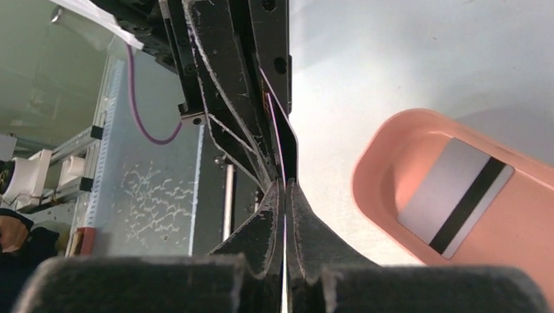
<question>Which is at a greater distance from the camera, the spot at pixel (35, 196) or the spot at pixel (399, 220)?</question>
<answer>spot at pixel (35, 196)</answer>
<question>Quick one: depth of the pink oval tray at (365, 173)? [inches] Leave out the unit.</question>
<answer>12.3</answer>
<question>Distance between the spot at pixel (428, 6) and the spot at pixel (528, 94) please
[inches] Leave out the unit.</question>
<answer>5.4</answer>
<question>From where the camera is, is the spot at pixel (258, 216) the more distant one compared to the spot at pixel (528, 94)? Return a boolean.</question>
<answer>false</answer>
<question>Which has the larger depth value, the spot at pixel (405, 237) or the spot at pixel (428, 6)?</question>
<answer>spot at pixel (428, 6)</answer>
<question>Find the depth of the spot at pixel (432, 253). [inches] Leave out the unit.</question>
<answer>10.9</answer>
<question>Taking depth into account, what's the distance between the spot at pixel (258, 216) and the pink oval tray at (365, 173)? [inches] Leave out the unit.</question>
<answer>8.9</answer>
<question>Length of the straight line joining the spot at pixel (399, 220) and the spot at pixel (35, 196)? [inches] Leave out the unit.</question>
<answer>38.0</answer>
